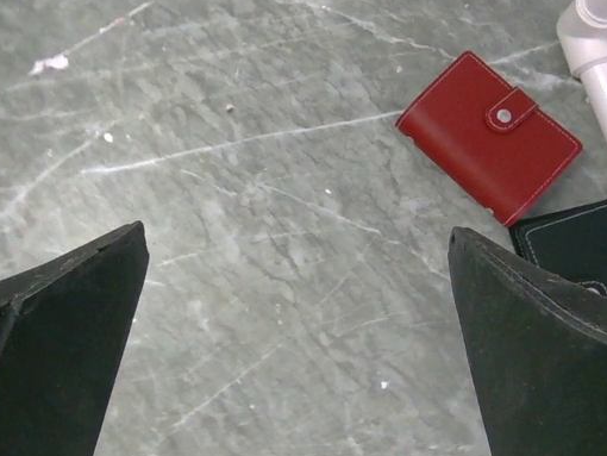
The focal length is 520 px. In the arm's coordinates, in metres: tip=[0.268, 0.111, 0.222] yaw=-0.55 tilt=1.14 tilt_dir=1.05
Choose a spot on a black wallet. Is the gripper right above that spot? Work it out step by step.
Black wallet: at (580, 242)
Spot straight below the gripper: (329, 285)
Gap right in the image ≈ 0.163 m
Gap up in the image ≈ 0.026 m
Image right, in the arm's axes = (cos(yaw), sin(yaw)) = (cos(-0.55), sin(-0.55)) = (0.853, -0.523)
Image up, in the arm's axes = (-sin(yaw), cos(yaw)) = (0.523, 0.853)
Move = gap right * image right + gap up * image up = 0.163 * (0.853, -0.523) + 0.026 * (0.523, 0.853) = (0.153, -0.063) m
Goal = tip + move = (0.268, 0.111) + (0.153, -0.063) = (0.421, 0.048) m
Length of the move = sqrt(0.153^2 + (-0.063)^2) = 0.165 m
Lined up (within 0.02 m)? 0.165 >= 0.02, so no
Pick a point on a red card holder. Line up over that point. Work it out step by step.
Red card holder: at (474, 120)
Spot straight below the gripper: (329, 285)
Gap right in the image ≈ 0.100 m
Gap up in the image ≈ 0.108 m
Image right, in the arm's axes = (cos(yaw), sin(yaw)) = (cos(-0.55), sin(-0.55)) = (0.853, -0.523)
Image up, in the arm's axes = (-sin(yaw), cos(yaw)) = (0.523, 0.853)
Move = gap right * image right + gap up * image up = 0.100 * (0.853, -0.523) + 0.108 * (0.523, 0.853) = (0.142, 0.040) m
Goal = tip + move = (0.268, 0.111) + (0.142, 0.040) = (0.410, 0.151) m
Length of the move = sqrt(0.142^2 + 0.040^2) = 0.148 m
Lined up before the move (within 0.02 m)? 0.148 >= 0.02, so no
